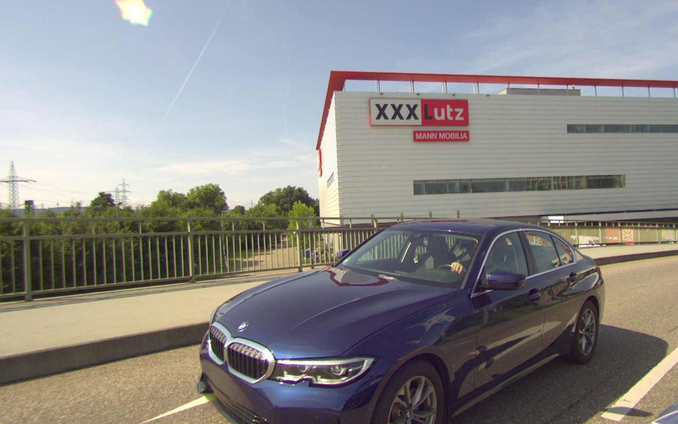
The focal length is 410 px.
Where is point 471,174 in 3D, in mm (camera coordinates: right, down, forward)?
(23511, -6324, 73085)

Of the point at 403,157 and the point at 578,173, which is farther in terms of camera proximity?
the point at 578,173

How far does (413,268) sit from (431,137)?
69.1 m

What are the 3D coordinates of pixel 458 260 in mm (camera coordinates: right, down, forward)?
(1328, 515, 4576)

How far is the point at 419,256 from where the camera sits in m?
4.85

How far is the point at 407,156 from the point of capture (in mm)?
70662

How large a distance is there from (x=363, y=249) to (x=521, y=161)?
78.5 meters

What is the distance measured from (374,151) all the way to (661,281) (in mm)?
60900

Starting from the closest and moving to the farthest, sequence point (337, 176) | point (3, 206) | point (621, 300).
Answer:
point (621, 300)
point (3, 206)
point (337, 176)

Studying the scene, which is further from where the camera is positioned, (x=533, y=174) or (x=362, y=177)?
(x=533, y=174)

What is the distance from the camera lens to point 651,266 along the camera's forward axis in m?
12.3

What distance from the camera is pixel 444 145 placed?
2844 inches

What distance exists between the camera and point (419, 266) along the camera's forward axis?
4.93m

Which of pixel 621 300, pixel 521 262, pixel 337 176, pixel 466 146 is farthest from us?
pixel 466 146

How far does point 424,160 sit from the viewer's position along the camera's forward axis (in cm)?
7127

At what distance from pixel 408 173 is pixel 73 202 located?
53053 mm

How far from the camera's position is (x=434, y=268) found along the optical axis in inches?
190

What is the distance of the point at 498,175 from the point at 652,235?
52.2 meters

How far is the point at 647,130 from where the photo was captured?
8101 centimetres

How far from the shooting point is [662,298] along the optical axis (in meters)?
7.51

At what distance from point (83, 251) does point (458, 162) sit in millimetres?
60417

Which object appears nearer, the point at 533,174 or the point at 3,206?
the point at 3,206

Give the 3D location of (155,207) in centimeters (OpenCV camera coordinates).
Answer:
(-2240, -53, 5027)
